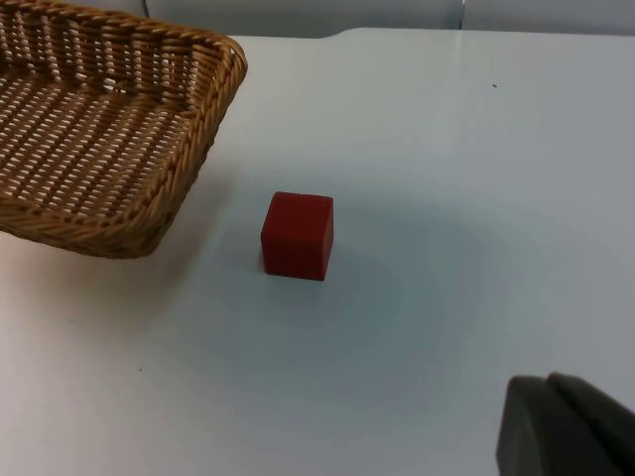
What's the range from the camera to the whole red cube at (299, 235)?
46.0 cm
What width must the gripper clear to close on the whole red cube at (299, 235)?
6.0 cm
